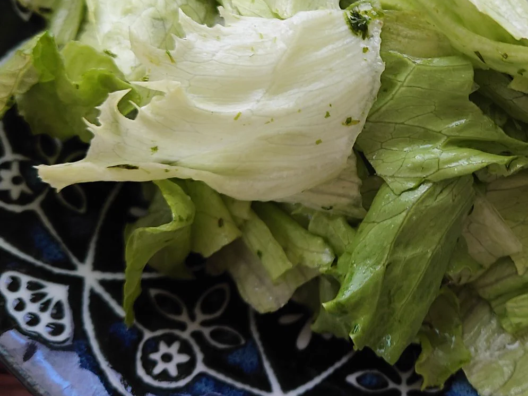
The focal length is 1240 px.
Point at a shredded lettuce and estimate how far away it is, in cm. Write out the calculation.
Location: (242, 108)
Endpoints: (40, 173), (379, 62)
Apparent span = √((379 − 40)² + (173 − 62)²) = 357 px
True span ≈ 7.7 cm
Depth = focal length × true span / apparent span = 1240 × 7.7 / 357 = 26.7 cm
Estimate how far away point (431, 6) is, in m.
0.27
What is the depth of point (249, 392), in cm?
28.2
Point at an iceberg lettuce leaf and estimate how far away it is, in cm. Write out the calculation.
Location: (399, 264)
Endpoints: (357, 348), (442, 181)
Apparent span = √((442 − 357)² + (348 − 181)²) = 187 px
True span ≈ 4.1 cm
Depth = focal length × true span / apparent span = 1240 × 4.1 / 187 = 27.2 cm
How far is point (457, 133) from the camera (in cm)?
27.1
